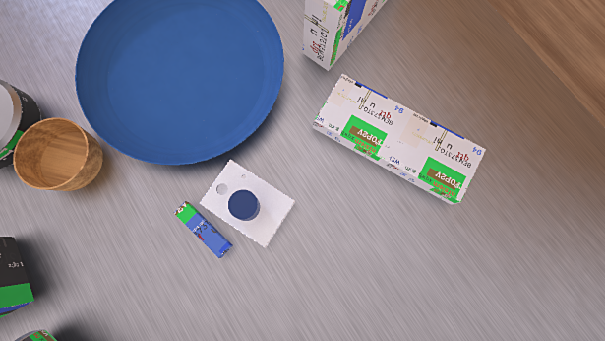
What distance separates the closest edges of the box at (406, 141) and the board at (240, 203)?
3 in
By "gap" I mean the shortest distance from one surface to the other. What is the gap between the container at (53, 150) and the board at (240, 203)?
4 in
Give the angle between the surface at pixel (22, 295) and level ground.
90°
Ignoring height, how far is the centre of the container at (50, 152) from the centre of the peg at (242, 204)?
7 in
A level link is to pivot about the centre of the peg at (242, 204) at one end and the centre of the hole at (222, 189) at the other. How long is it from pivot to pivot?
1 in
